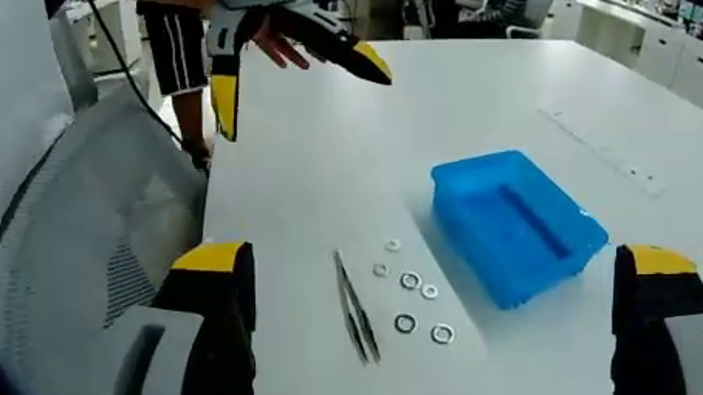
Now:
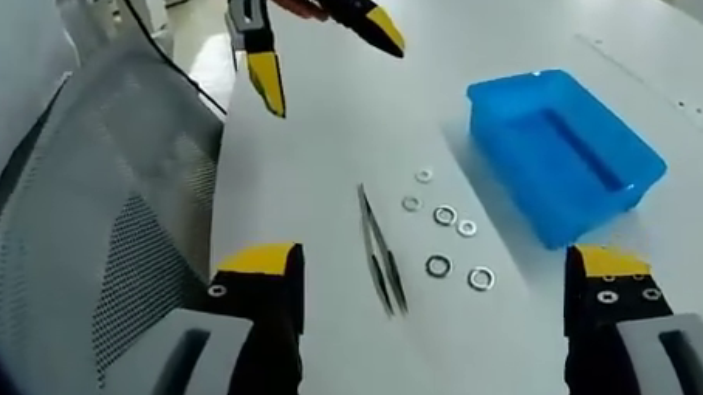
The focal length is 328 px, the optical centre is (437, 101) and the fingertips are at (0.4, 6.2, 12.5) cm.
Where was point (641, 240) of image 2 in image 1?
[586, 302]
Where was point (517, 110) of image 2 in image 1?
[476, 188]
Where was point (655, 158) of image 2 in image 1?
[599, 230]
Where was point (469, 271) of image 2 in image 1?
[432, 328]
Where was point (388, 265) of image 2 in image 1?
[362, 322]
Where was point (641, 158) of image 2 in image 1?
[587, 230]
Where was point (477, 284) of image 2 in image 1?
[439, 338]
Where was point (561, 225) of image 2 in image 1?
[513, 290]
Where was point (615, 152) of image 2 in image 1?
[563, 225]
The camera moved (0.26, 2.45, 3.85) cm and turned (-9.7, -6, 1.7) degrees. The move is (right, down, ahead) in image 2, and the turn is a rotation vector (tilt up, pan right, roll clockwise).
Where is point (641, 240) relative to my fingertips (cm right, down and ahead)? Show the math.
In image 1: (586, 302)
Lens distortion: too large to triangulate
Depth ≈ 22.4 cm
Right of the camera ≈ 17.7 cm
Down from the camera ≈ 12.1 cm
From the fingertips = (right, down, depth) − fingertips = (17.7, 12.1, 22.4) − (0.4, 6.2, 12.5) = (17.3, 5.9, 9.9) cm
Between the fingers? no
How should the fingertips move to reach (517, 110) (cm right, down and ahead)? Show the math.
In image 1: (476, 188)
Lens distortion: too large to triangulate
Depth ≈ 34.6 cm
Right of the camera ≈ 8.7 cm
Down from the camera ≈ 1.0 cm
From the fingertips = (right, down, depth) − fingertips = (8.7, 1.0, 34.6) − (0.4, 6.2, 12.5) = (8.3, -5.2, 22.1) cm
Between the fingers? no
